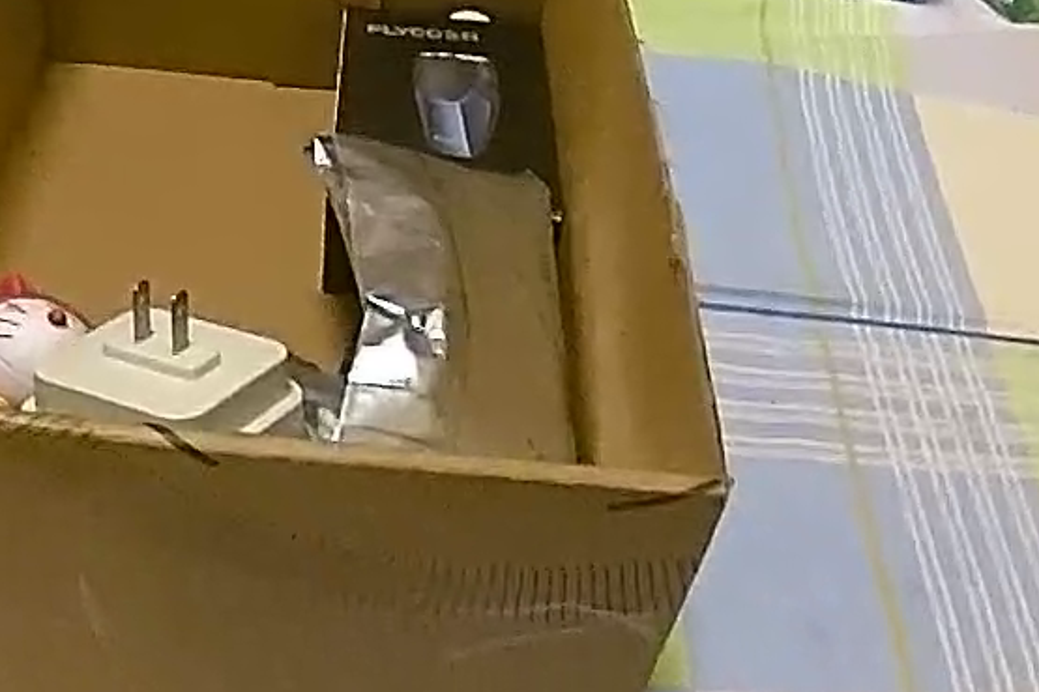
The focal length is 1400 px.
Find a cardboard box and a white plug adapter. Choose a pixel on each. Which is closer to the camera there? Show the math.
Cardboard box: at (73, 94), depth ≈ 54.6 cm
White plug adapter: at (178, 373), depth ≈ 36.0 cm
Depths: 36.0 < 54.6
Closer: white plug adapter
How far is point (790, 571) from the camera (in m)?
0.42
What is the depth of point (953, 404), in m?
0.48
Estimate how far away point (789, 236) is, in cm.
53.5
